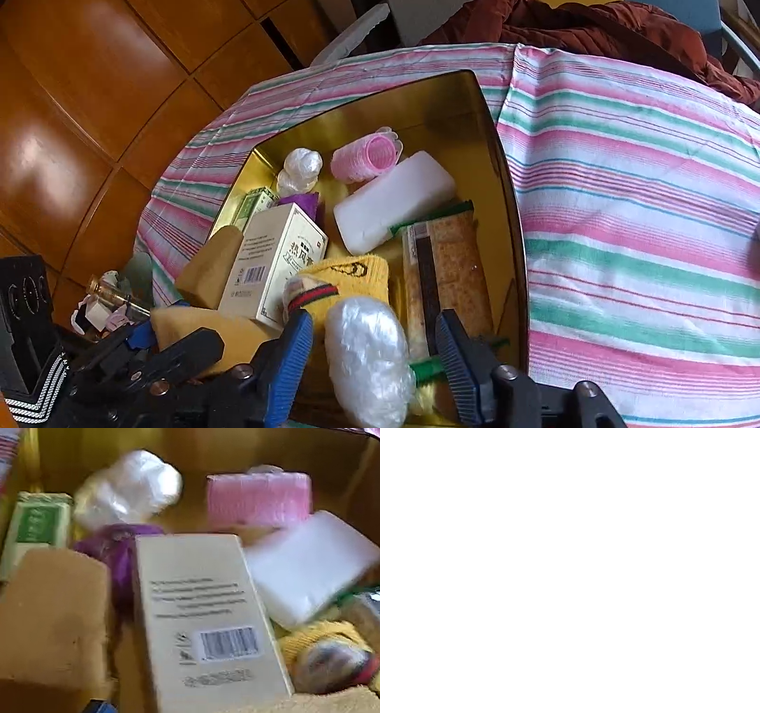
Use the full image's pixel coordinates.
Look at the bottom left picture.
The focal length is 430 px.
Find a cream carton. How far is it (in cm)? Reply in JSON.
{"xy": [208, 625], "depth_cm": 17.1}
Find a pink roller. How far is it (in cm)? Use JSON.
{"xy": [260, 499], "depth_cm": 26.7}
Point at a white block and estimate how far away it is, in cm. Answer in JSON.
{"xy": [308, 565], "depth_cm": 26.0}
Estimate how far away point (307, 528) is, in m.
0.28
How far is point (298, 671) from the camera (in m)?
0.18
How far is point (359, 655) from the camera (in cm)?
17.4
